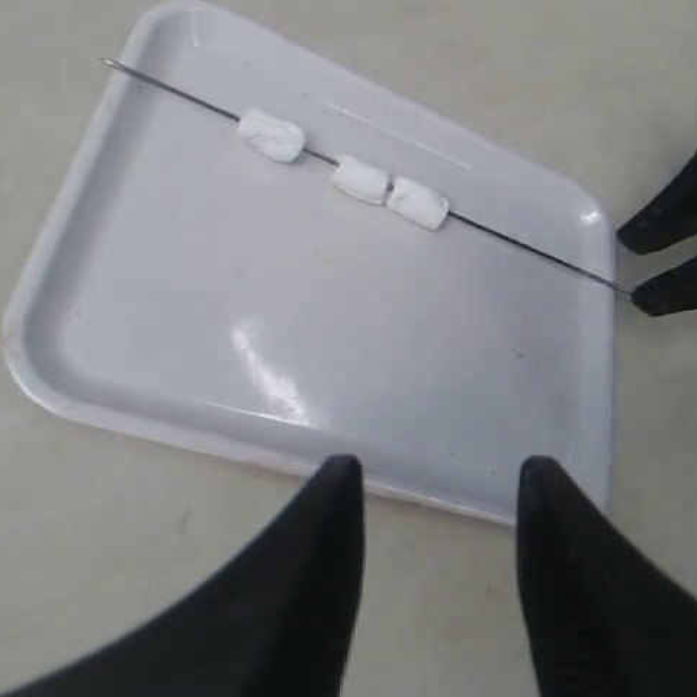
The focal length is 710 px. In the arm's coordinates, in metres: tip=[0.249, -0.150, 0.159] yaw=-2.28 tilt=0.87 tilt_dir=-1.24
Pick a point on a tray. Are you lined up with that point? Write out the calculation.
Tray: at (211, 304)
Spot straight below the gripper: (199, 549)
Error right in the picture ~ -0.007 m
Error up in the picture ~ 0.091 m
Picture right, in the arm's axes = (cos(yaw), sin(yaw)) = (cos(-2.28), sin(-2.28)) = (-0.651, -0.759)
Picture up, in the arm's axes = (-sin(yaw), cos(yaw)) = (0.759, -0.651)
Move = error right * picture right + error up * picture up = -0.007 * (-0.651, -0.759) + 0.091 * (0.759, -0.651) = (0.074, -0.054) m
New position = tip + move = (0.249, -0.150) + (0.074, -0.054) = (0.323, -0.204) m
Length of the move = sqrt(0.074**2 + (-0.054)**2) = 0.092 m
Lined up (within 0.02 m)? 0.092 >= 0.02, so no
